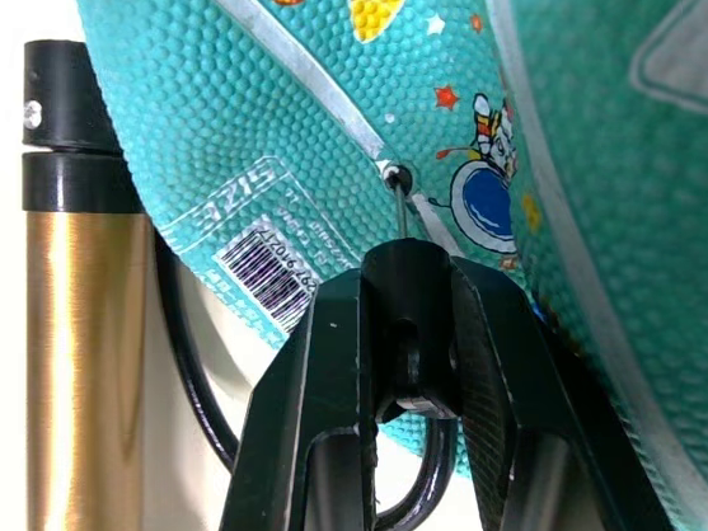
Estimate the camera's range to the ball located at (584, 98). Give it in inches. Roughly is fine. 2
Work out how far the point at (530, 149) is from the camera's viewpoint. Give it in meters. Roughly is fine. 0.06
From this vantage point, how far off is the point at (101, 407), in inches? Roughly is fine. 5
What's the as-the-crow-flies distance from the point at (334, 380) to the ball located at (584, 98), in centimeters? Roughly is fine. 5
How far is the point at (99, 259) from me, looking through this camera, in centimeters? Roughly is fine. 13
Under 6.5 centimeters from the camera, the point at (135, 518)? no
